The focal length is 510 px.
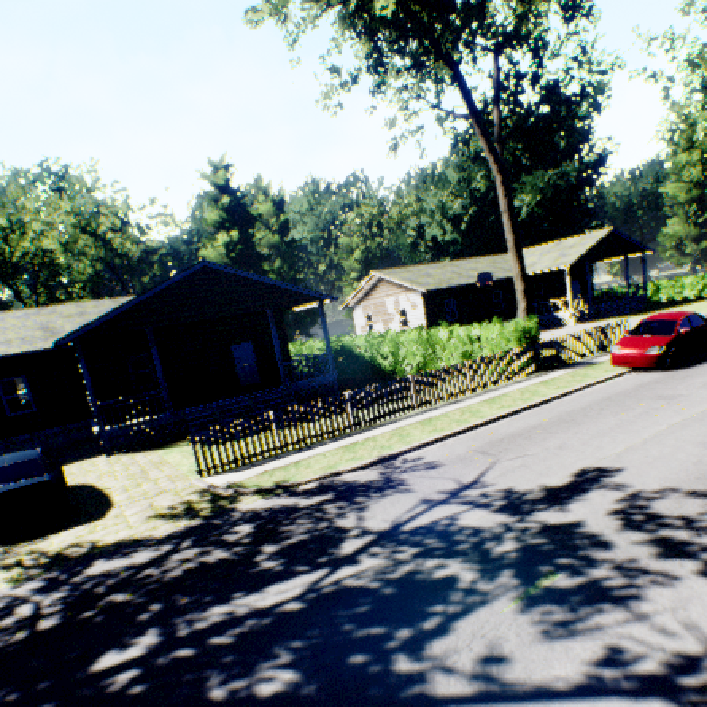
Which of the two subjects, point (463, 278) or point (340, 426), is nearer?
point (340, 426)

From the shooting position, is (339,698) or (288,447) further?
(288,447)

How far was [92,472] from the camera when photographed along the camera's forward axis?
678 inches

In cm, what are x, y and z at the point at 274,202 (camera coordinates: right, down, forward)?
(-1054, -2002, 7292)

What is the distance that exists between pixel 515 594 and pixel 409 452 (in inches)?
273

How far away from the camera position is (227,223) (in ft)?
212

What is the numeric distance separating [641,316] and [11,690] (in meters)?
39.2

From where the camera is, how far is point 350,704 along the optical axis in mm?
4453

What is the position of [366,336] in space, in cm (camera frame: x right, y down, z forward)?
(80, -87, 2945)

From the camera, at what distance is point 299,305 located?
2493cm

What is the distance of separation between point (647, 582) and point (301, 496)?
22.8 feet

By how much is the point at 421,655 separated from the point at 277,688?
4.99 ft

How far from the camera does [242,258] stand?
212 feet

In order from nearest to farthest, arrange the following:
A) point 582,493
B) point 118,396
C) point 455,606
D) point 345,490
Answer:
point 455,606 → point 582,493 → point 345,490 → point 118,396

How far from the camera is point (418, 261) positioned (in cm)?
6775

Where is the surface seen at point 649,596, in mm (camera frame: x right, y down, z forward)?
(3272, 2685, 5155)

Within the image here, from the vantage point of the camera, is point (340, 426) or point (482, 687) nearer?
point (482, 687)

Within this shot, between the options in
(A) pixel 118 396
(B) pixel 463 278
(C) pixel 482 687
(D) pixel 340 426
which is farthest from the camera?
(B) pixel 463 278

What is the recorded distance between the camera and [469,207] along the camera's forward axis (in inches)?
2299

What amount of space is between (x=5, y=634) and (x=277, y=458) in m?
7.57

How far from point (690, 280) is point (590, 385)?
119ft

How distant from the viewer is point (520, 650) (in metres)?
4.72

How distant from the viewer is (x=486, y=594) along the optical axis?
5.78 meters
